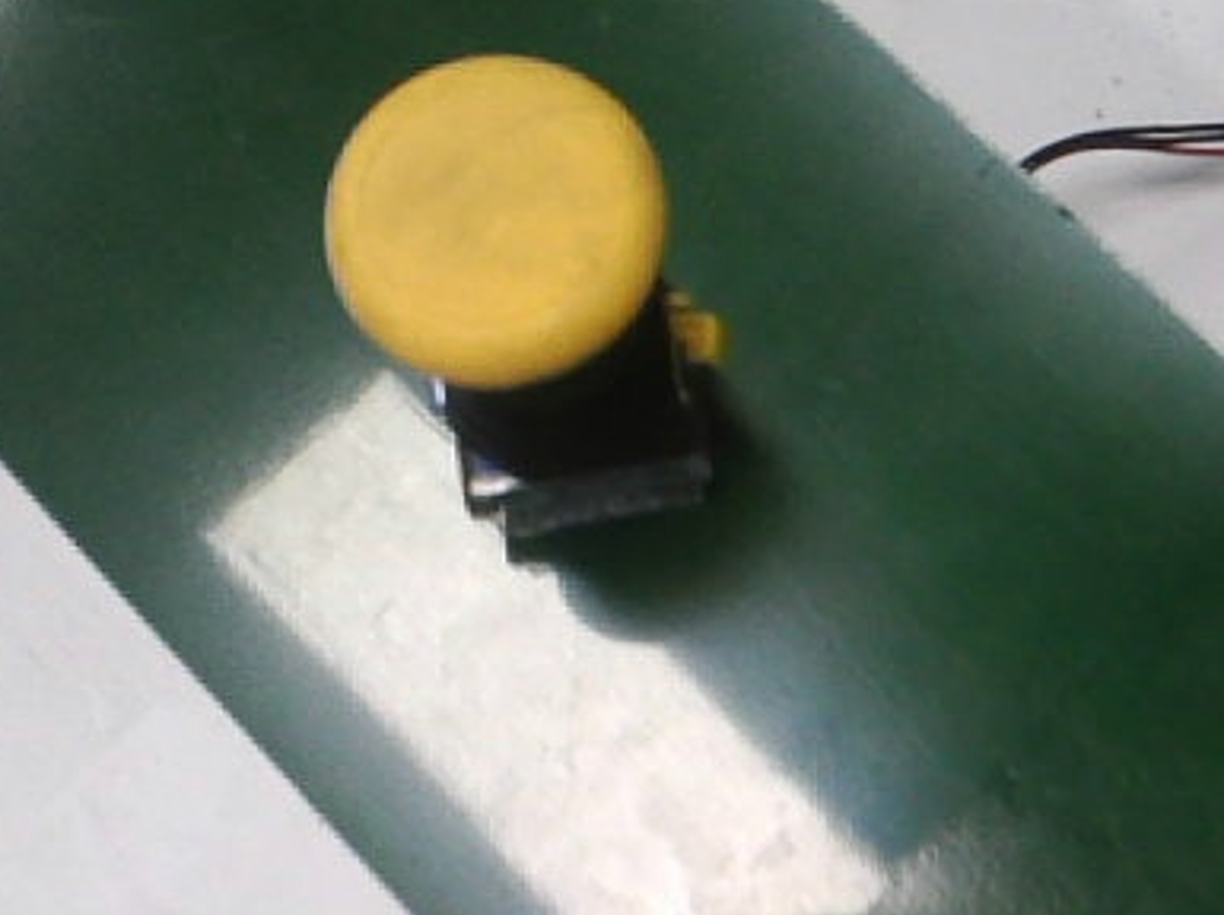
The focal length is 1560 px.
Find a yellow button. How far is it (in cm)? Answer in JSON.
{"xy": [494, 195], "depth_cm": 15.9}
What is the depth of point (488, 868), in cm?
23.1
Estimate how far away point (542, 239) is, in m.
0.159
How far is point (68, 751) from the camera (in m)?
0.312
